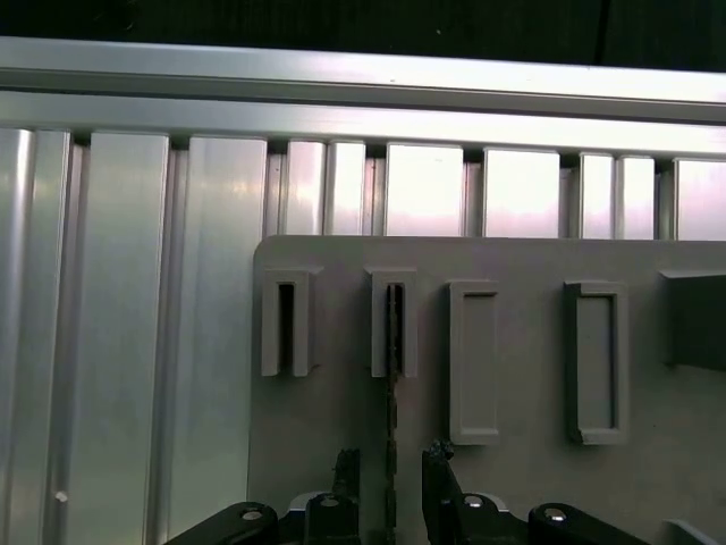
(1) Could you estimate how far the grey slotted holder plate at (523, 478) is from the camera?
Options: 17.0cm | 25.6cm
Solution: 17.0cm
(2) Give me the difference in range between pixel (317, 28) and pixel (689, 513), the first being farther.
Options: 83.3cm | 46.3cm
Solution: 83.3cm
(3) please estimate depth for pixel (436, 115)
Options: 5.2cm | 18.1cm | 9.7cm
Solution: 18.1cm
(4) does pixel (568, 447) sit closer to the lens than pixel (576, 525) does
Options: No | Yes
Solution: No
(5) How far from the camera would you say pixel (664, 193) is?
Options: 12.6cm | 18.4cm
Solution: 18.4cm
